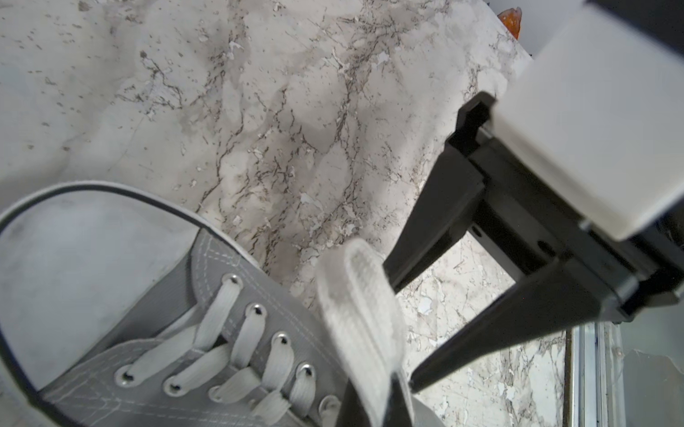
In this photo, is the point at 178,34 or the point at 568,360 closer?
the point at 178,34

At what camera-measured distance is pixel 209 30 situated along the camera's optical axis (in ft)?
0.73

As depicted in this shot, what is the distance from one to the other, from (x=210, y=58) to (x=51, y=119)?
93 mm

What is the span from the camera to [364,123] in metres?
0.26

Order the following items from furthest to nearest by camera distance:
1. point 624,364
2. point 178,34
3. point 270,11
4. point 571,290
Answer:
point 624,364, point 270,11, point 178,34, point 571,290

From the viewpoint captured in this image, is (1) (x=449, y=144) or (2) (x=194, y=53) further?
(2) (x=194, y=53)

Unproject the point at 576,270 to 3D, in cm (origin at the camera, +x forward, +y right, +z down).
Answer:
(9.2, 7.6, 1.7)

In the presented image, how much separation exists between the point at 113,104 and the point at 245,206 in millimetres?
86

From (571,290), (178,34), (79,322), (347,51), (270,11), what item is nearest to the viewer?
(571,290)

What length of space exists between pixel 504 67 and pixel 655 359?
429 mm

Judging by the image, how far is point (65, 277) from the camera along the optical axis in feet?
0.38

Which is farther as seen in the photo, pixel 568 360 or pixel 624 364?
pixel 624 364

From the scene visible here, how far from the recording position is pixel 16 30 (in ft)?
0.56

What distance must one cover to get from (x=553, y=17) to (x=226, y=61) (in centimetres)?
54.4

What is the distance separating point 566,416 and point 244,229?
0.33 meters

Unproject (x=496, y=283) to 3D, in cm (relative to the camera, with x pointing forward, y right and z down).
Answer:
(27.7, 14.8, 6.2)

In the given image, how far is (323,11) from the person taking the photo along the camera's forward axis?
283 millimetres

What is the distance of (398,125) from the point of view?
282 mm

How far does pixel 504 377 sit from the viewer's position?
0.25 m

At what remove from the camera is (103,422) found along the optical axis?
11.8 cm

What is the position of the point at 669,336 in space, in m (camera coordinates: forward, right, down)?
(0.407, 0.487, 0.170)

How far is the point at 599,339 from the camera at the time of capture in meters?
0.32

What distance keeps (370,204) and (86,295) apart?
171 mm
